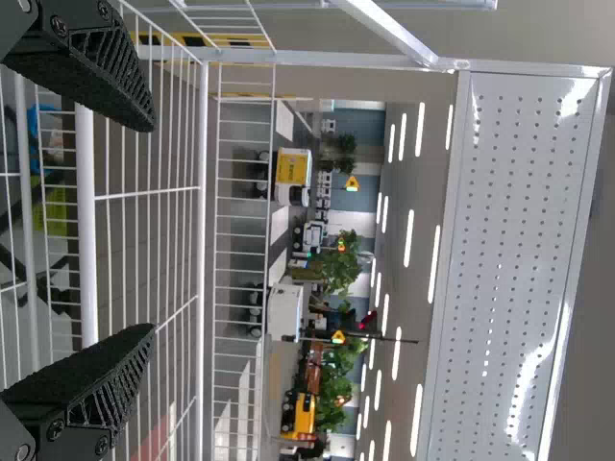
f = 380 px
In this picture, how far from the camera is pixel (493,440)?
56.2 centimeters.
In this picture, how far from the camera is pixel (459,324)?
53.9 centimeters.
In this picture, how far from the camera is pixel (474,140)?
50.2 centimeters.
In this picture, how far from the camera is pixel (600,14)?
133.9 centimeters.
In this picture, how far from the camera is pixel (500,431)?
55.9 centimeters.
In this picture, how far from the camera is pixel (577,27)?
135.2 centimeters.
